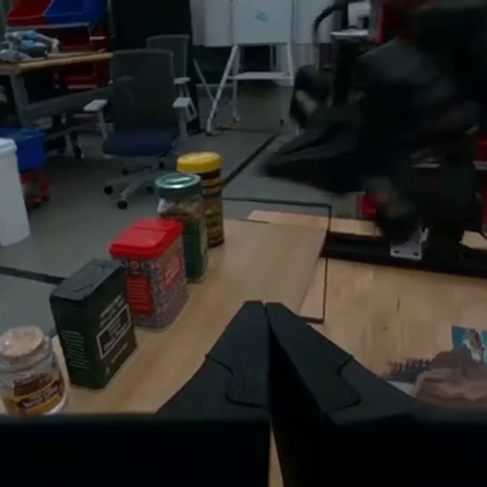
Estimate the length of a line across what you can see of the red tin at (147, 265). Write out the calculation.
Actual span ≈ 9.7 cm
Opposite edges: (144, 220), (153, 329)
Span in pixels = √((153 - 144)² + (329 - 220)²) = 109 px
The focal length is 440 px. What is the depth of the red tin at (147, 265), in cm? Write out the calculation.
Distance = focal length · actual span / span in pixels = 440 · 9.7 / 109 = 39.2 cm
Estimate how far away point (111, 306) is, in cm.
32.0
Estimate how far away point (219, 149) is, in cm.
443.4
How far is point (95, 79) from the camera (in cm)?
392.2
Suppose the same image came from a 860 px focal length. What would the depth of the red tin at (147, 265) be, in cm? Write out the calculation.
Distance = focal length · actual span / span in pixels = 860 · 9.7 / 109 = 76.5 cm
